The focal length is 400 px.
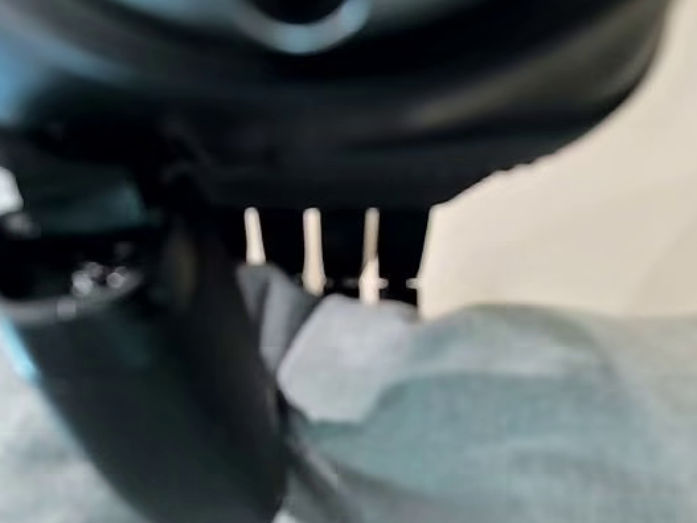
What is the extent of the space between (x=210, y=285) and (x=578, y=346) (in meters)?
0.12

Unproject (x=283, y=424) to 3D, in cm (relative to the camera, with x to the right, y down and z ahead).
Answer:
(-2.0, 4.9, 11.5)

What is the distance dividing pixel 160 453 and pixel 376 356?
6.4 cm

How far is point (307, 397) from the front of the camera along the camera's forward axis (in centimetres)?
11.7

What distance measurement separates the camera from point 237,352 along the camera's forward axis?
79mm

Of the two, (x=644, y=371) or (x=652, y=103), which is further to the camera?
(x=652, y=103)

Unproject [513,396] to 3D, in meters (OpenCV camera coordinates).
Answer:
(0.052, 0.043, 0.123)

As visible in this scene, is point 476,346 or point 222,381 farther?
point 476,346

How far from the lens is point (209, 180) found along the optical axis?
0.212 ft

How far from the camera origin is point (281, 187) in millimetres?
67

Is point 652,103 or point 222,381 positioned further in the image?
point 652,103

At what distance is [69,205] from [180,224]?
0.62 inches

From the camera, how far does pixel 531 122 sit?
59mm

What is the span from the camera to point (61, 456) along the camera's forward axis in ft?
0.42

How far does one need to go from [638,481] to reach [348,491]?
0.09m

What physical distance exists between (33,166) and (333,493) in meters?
0.12

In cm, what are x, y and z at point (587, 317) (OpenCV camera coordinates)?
(7.8, 1.8, 13.0)

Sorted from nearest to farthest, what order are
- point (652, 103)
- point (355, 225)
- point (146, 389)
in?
point (146, 389) < point (355, 225) < point (652, 103)

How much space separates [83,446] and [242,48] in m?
0.07

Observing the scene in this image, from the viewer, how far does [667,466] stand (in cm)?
11.7

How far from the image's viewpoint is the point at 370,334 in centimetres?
12.1

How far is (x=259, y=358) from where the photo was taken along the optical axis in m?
0.09

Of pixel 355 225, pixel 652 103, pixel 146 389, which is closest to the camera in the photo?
pixel 146 389
